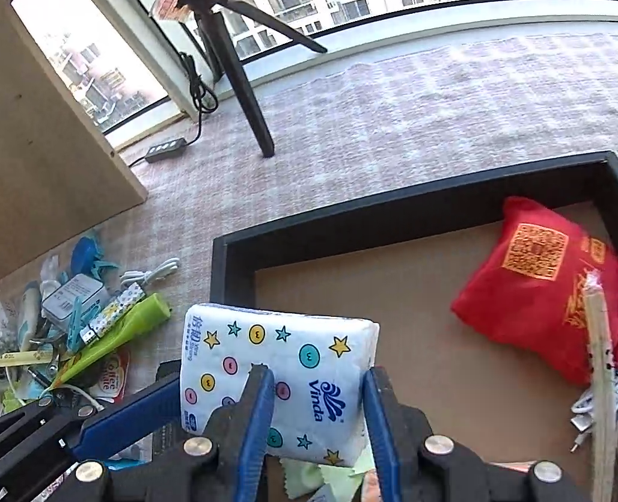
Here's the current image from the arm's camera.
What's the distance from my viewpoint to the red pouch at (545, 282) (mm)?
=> 184
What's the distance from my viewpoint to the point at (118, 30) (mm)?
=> 321
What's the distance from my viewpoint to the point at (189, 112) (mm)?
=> 445
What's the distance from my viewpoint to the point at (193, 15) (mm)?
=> 293
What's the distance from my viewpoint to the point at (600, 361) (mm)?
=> 153
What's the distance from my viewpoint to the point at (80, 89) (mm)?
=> 439
